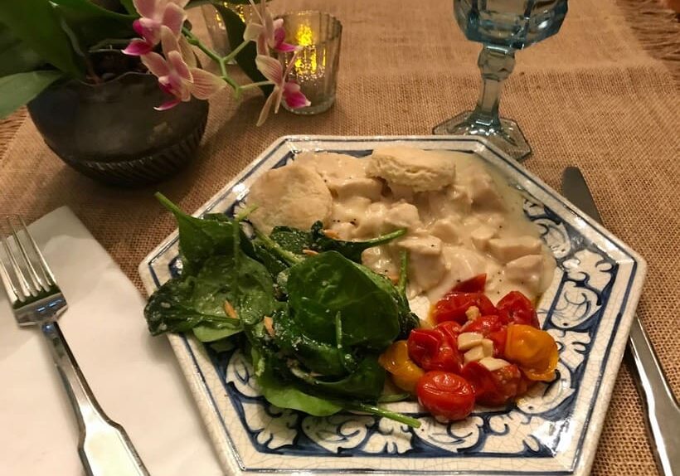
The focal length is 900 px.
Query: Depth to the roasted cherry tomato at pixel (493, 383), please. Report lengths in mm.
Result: around 405 millimetres
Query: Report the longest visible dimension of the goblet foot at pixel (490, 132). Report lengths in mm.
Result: around 65 millimetres
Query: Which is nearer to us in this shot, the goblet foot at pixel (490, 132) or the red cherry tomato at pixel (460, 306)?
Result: the red cherry tomato
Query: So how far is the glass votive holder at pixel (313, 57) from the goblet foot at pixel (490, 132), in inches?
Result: around 5.1 inches
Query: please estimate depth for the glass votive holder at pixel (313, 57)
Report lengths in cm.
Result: around 60.2 centimetres
